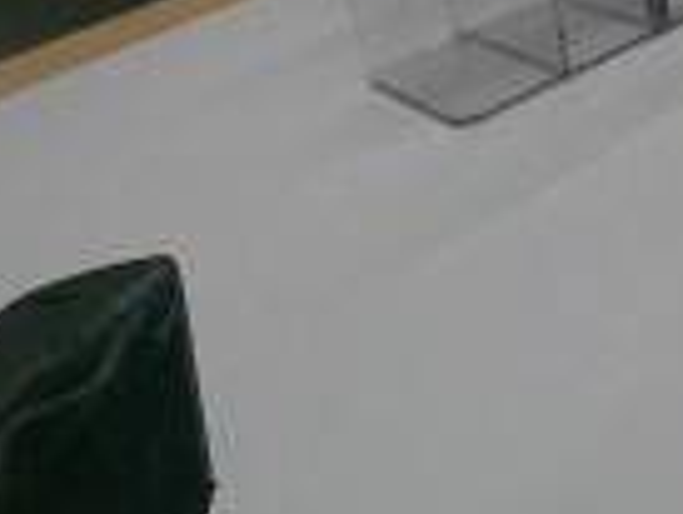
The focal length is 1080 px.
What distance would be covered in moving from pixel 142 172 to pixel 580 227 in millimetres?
150

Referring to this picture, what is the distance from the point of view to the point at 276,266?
11.73 inches

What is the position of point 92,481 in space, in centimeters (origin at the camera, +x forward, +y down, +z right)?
(8.5, 1.7, -1.8)

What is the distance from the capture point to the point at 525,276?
0.27m

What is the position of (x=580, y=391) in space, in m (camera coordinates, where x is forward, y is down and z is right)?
(0.225, 0.028, 0.050)

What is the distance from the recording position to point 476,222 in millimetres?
292

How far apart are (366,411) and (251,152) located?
5.58 inches

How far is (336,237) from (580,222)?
0.07 meters

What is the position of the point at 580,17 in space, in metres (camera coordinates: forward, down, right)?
(0.345, -0.077, 0.076)

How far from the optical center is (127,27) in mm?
524

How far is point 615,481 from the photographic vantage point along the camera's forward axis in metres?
0.20

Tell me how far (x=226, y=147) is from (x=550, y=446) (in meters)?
0.18

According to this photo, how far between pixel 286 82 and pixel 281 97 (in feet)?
0.04

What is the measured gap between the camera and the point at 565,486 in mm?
203

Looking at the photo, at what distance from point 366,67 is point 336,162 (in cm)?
4.7

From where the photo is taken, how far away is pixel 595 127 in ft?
1.05

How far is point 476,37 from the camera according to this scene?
330 mm

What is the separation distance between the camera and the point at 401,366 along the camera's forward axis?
0.815ft
